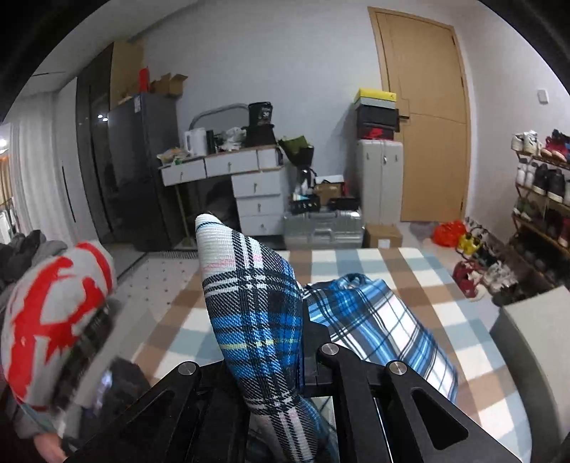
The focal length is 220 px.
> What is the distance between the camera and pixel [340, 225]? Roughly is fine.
120 cm
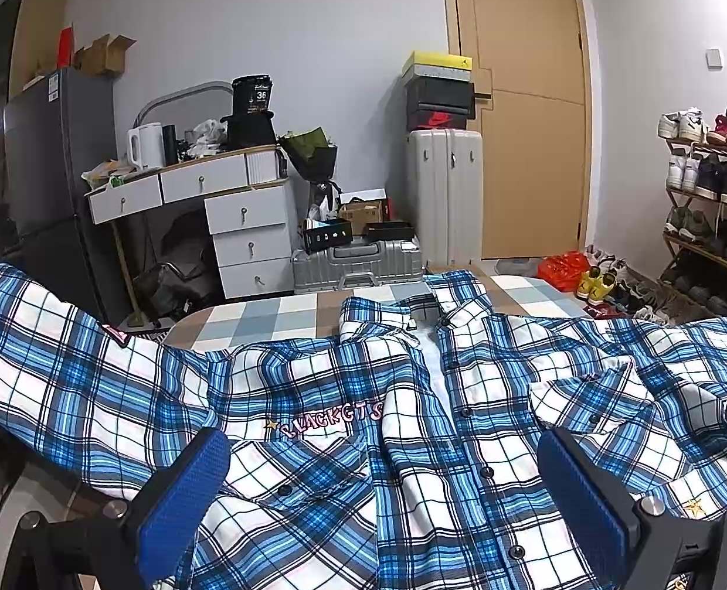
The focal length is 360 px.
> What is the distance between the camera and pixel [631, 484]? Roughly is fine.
19 cm
